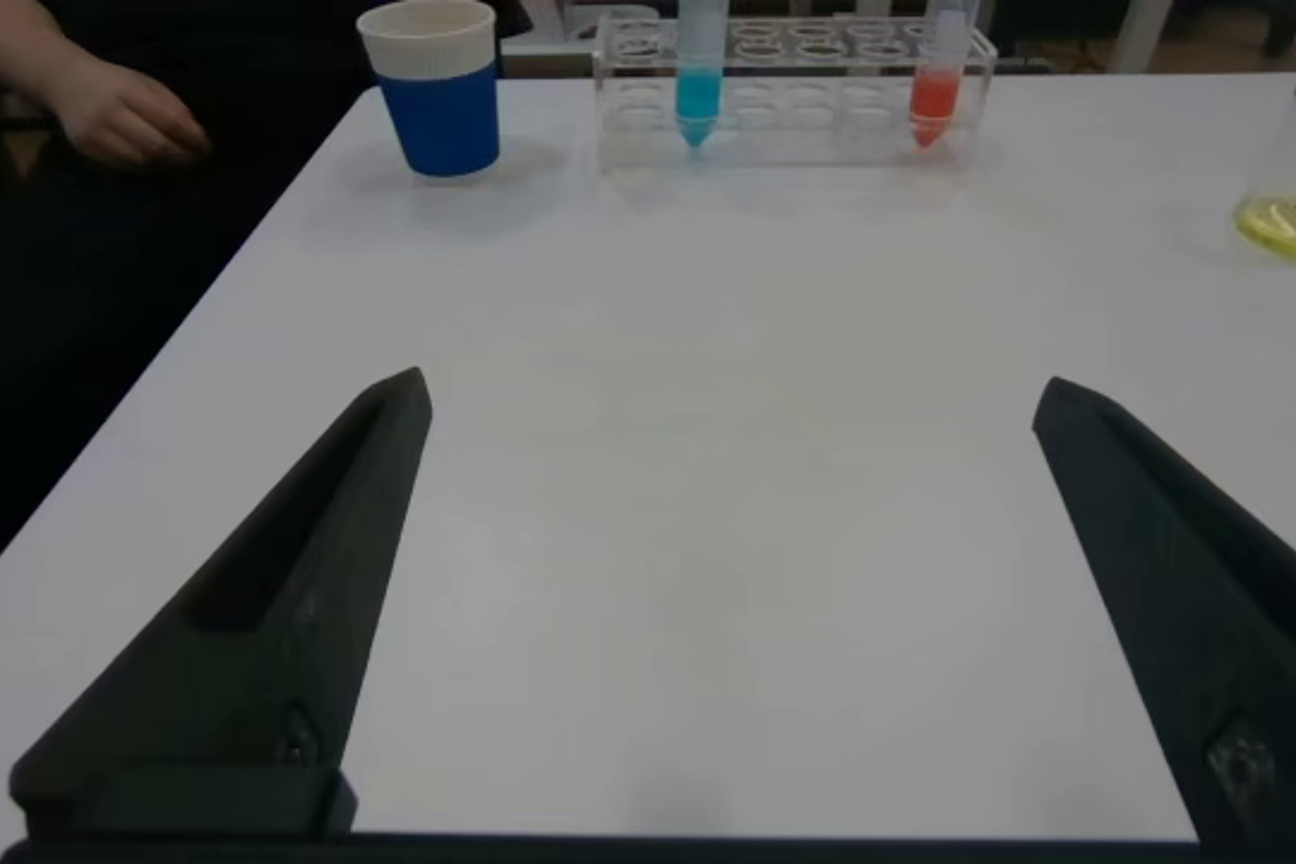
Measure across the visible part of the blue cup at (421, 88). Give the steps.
Actual size ≈ 6.4 cm
Opposite edges: (382, 90), (494, 87)
Apparent size = sqrt((494 - 382)^2 + (90 - 87)^2) = 112 px
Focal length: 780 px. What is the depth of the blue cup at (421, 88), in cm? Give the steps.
Depth = focal length * actual size / apparent size = 780 * 6.4 / 112 = 44.6 cm
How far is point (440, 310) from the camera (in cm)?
39.0
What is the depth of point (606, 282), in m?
0.410
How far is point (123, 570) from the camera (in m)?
0.279
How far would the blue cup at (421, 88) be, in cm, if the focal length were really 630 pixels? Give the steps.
Depth = focal length * actual size / apparent size = 630 * 6.4 / 112 = 36.0 cm
